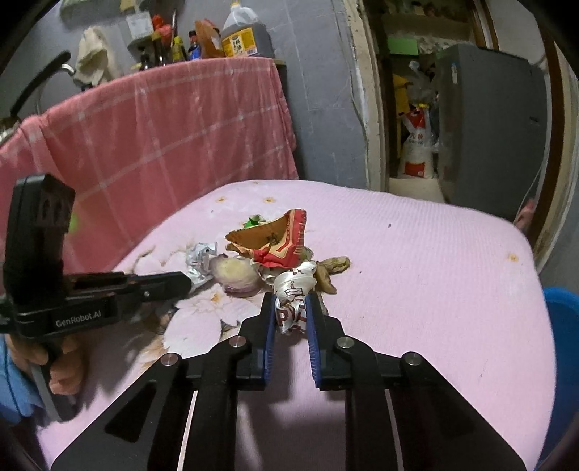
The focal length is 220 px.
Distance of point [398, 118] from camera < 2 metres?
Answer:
yep
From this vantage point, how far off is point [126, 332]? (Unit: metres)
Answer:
Somewhere near 0.136 metres.
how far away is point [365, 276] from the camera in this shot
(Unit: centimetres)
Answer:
Maybe 15.4 centimetres.
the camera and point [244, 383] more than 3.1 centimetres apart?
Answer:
yep
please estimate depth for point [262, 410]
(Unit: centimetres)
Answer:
The camera is 8.6 centimetres from point [262, 410].
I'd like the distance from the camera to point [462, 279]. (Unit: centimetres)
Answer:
Roughly 12.3 centimetres.
